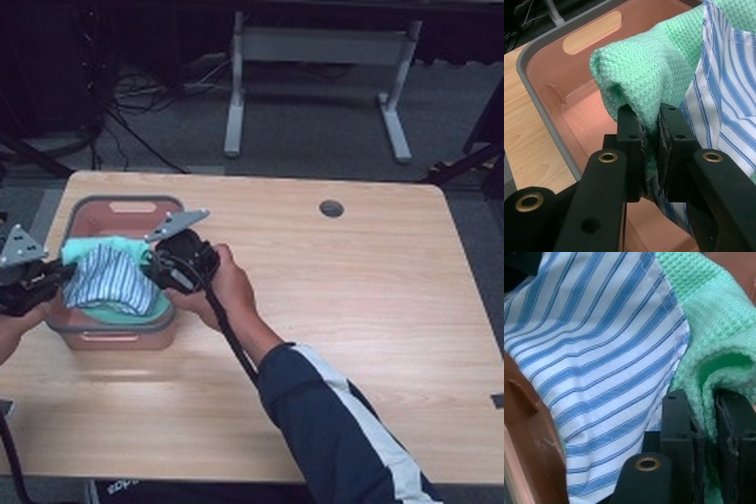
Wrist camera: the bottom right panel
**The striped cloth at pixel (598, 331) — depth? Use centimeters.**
It's roughly 14.3 cm from the lens.

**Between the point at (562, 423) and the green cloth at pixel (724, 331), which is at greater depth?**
My answer is the point at (562, 423).

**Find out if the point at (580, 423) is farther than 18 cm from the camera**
No.

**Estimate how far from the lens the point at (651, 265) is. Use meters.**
About 0.127 m.

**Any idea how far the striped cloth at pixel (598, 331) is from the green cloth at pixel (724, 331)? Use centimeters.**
6.5 cm or so.

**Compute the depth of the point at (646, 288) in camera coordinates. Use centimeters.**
The point at (646, 288) sits about 13.1 cm away.

